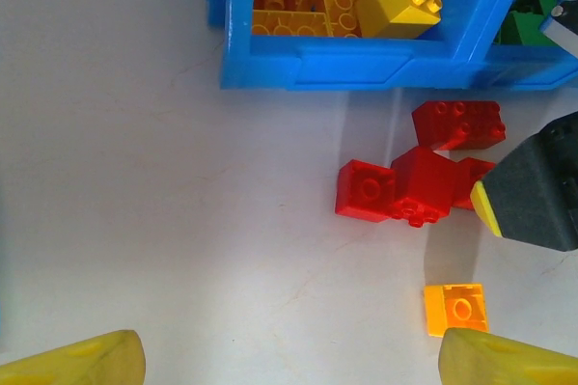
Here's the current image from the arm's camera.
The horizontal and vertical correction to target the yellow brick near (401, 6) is 67 millimetres to the right and 83 millimetres up.
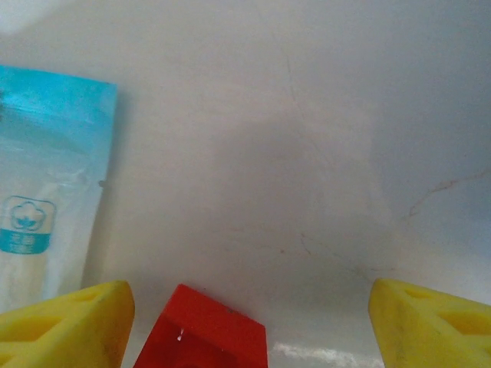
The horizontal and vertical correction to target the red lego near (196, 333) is 15 millimetres to the left and 2 millimetres down.
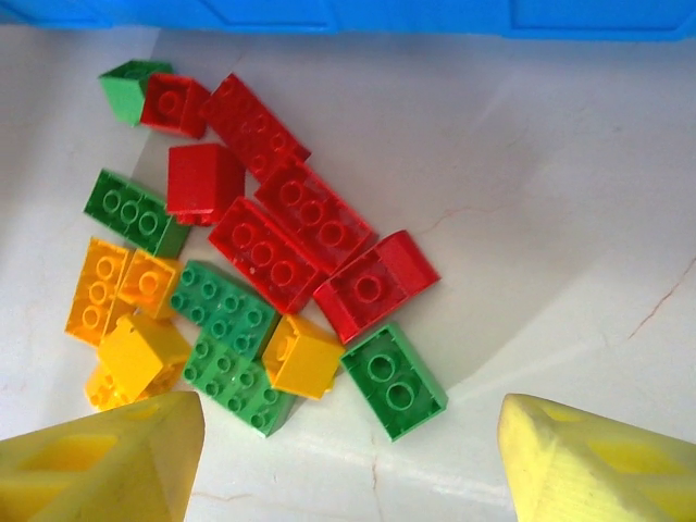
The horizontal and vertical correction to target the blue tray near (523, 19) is 77 millimetres to the right and 84 millimetres up.
